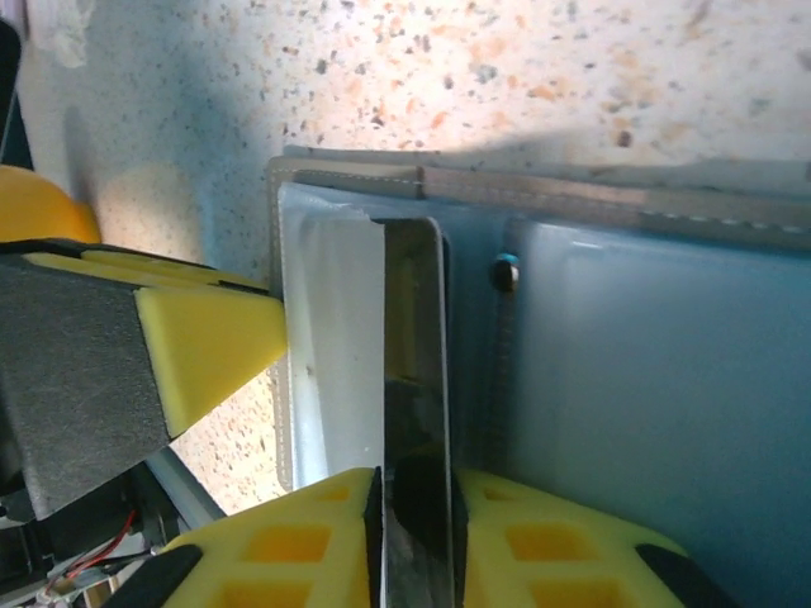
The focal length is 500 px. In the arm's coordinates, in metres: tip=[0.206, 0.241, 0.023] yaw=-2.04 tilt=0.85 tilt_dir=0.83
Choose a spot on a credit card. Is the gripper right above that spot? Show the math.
Credit card: pixel (412, 356)
Going straight down, the gripper lands at: (414, 493)
Error right in the image: about 0.002 m
Error up in the image: about 0.028 m
Image right, in the arm's axes = (cos(yaw), sin(yaw)) = (cos(-2.04), sin(-2.04)) = (-0.452, -0.892)
Image up, in the arm's axes = (-sin(yaw), cos(yaw)) = (0.892, -0.452)
Move = error right * image right + error up * image up = 0.002 * (-0.452, -0.892) + 0.028 * (0.892, -0.452) = (0.024, -0.014) m
Target = tip + move = (0.206, 0.241) + (0.024, -0.014) = (0.230, 0.227) m
Distance to move = sqrt(0.024^2 + (-0.014)^2) = 0.028 m
Lined up (within 0.02 m)? 0.028 >= 0.02, so no
